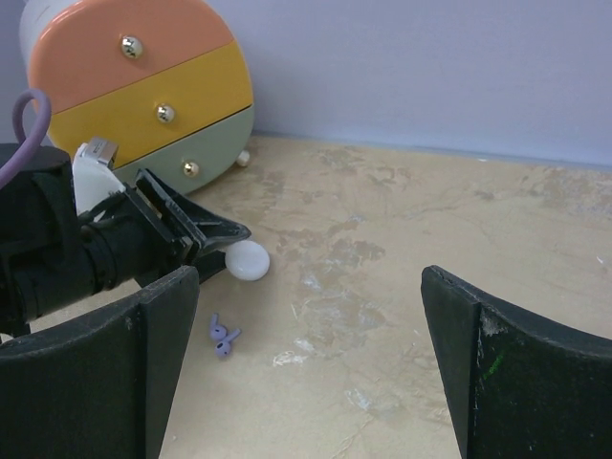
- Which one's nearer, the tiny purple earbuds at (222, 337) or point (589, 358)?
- Point (589, 358).
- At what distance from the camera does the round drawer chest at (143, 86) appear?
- Approx. 396 millimeters.
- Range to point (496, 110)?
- Approx. 480 millimeters.
